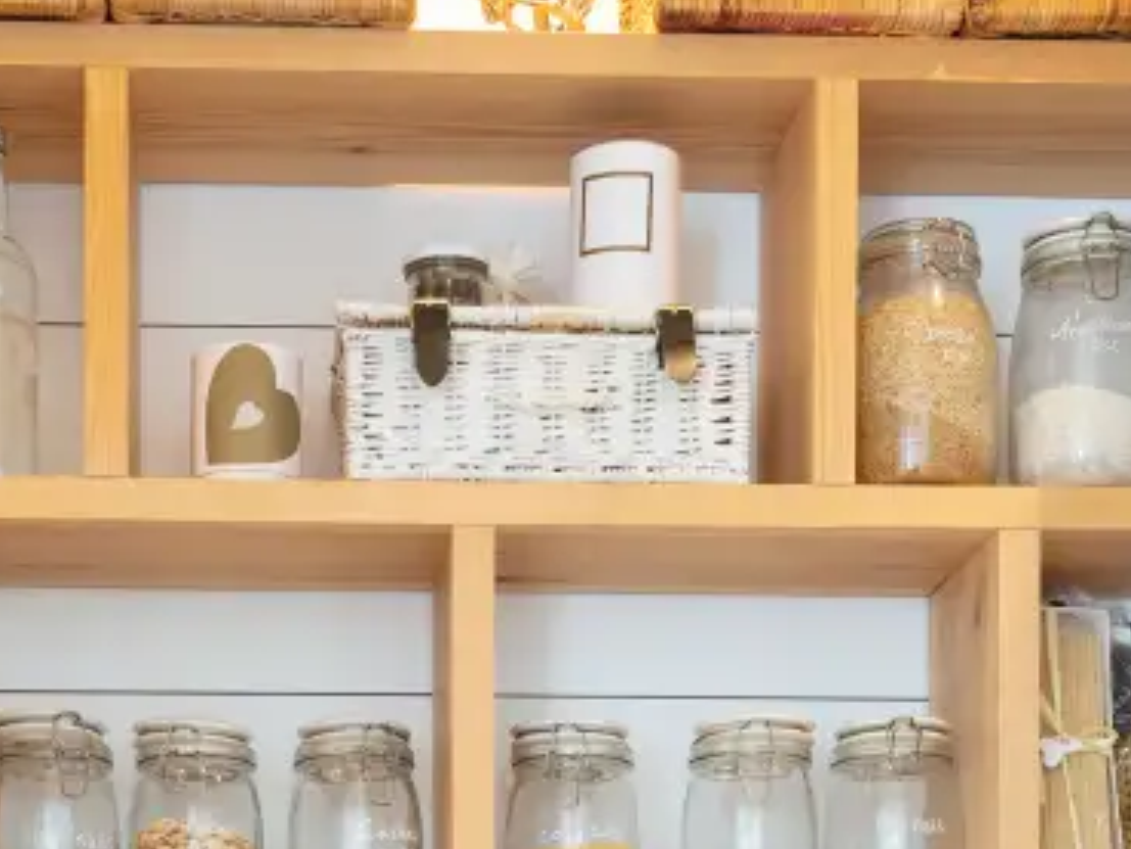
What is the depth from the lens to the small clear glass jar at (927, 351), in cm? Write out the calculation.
Edge pixels: (927, 217), (927, 483)
Physical size parallel to the image plane: about 22.1 cm
Size in the image = 483 - 217 = 266 px
Focal length: about 3070 px
Distance = focal length * physical size / size in the image = 3070 * 22.1 / 266 = 255.1 cm
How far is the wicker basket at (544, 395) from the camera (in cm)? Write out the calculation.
Edge pixels: (335, 392), (756, 397)
Physical size parallel to the image plane: about 34.2 cm
Size in the image = sqrt((756 - 335)^2 + (397 - 392)^2) = 421 px
Distance = focal length * physical size / size in the image = 3070 * 34.2 / 421 = 249.4 cm
